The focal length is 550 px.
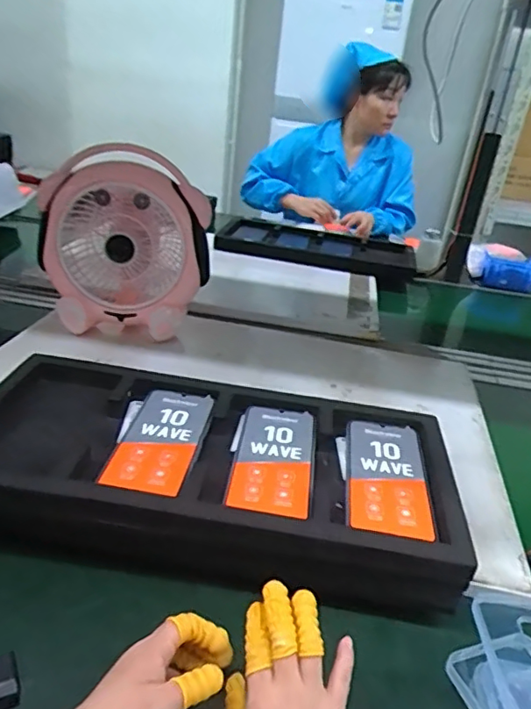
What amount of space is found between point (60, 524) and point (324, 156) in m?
1.49

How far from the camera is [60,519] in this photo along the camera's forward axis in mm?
480

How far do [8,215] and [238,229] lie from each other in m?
0.58

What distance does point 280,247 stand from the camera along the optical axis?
4.449ft

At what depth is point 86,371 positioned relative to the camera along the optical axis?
64.9cm

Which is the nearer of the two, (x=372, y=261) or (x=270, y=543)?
(x=270, y=543)

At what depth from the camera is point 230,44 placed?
2.23 m

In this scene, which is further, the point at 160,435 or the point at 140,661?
the point at 160,435

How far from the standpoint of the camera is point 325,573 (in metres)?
0.48

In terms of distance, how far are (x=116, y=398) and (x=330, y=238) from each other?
953mm

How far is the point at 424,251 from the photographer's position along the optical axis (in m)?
1.43

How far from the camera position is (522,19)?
43.89 inches

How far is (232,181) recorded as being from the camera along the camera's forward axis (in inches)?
104.69

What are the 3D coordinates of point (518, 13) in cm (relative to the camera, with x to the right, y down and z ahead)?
(50.5, -68.0, 110.1)

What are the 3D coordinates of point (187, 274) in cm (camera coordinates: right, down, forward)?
(-11.7, -12.1, 83.2)

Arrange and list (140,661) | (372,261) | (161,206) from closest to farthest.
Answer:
1. (140,661)
2. (161,206)
3. (372,261)

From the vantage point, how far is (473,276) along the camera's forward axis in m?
1.39

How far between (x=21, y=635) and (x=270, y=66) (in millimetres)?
2560

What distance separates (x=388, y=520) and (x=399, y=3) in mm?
2228

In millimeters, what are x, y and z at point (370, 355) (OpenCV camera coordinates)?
(170, 2, 893)

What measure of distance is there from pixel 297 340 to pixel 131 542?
501 mm

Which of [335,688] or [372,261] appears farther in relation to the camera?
[372,261]

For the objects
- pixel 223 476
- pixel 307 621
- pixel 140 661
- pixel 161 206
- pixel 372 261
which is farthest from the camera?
pixel 372 261
